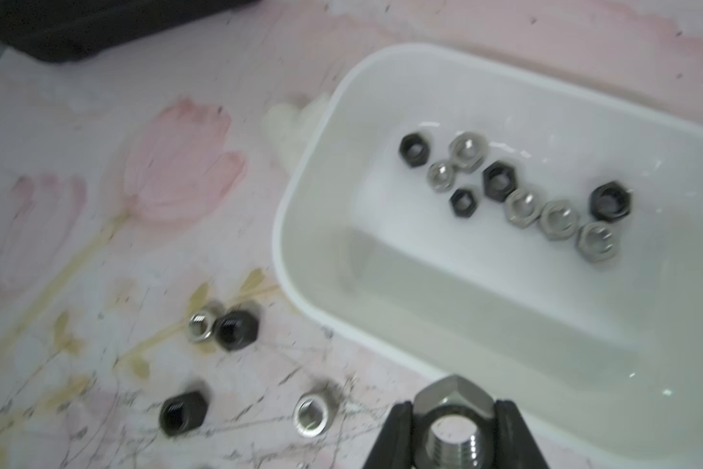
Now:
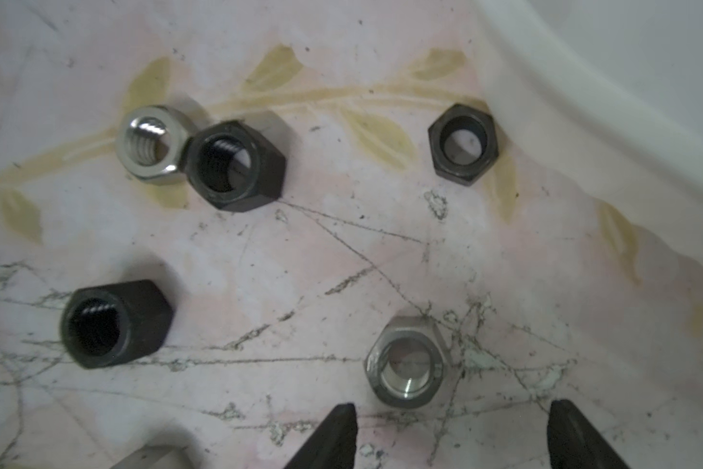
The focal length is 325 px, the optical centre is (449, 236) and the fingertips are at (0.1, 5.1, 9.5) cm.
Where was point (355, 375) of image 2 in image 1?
[293, 424]
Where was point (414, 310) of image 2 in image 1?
[319, 386]
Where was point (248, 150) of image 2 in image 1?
[240, 321]
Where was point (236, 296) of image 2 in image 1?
[237, 392]
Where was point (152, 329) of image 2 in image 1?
[198, 415]
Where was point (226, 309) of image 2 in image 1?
[232, 400]
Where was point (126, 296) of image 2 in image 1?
[187, 400]
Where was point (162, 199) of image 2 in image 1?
[203, 349]
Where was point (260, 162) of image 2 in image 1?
[244, 328]
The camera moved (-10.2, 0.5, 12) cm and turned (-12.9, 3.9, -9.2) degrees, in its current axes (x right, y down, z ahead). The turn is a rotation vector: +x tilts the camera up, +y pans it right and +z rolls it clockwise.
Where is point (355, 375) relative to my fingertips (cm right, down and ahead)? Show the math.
Match in image 1: (293, 424)
Lens distortion: small
With the camera's turn undone = (293, 424) rotated by (12.9, -3.9, 9.2) degrees = (259, 315)
Disparity in x = 259 − 355 = -96 px
Pixels from centre = 259 − 449 = -190 px
Depth = (focal length × move right − pixels from centre × move ahead) / disparity = (325 × (-10.2) − (-190) × 12) / (-96) = (-3315 − (-2280)) / (-96) = -1035 / (-96) = 10.8 cm
Right of the camera ≈ -3.1 cm
Down from the camera ≈ 4.2 cm
Offset = (right, down, depth) − fingertips = (-3.1, 4.2, 10.8) − (0.1, 5.1, 9.5) = (-3.2, -0.9, 1.3) cm
Is that point where the fingertips would close? maybe
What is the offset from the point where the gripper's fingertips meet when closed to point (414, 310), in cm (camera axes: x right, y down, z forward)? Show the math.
Match in image 1: (319, 386)
Lens distortion: small
With the camera's turn undone = (319, 386) rotated by (12.9, -3.9, 9.2) degrees = (286, 285)
Disparity in x = 286 − 414 = -128 px
Pixels from centre = 286 − 449 = -163 px
Depth = (focal length × move right − pixels from centre × move ahead) / disparity = (325 × (-10.2) − (-163) × 12) / (-128) = (-3315 − (-1956)) / (-128) = -1359 / (-128) = 10.6 cm
Right of the camera ≈ -1.1 cm
Down from the camera ≈ 2.2 cm
Offset = (right, down, depth) − fingertips = (-1.1, 2.2, 10.6) − (0.1, 5.1, 9.5) = (-1.2, -2.9, 1.1) cm
Is that point where the fingertips would close? no
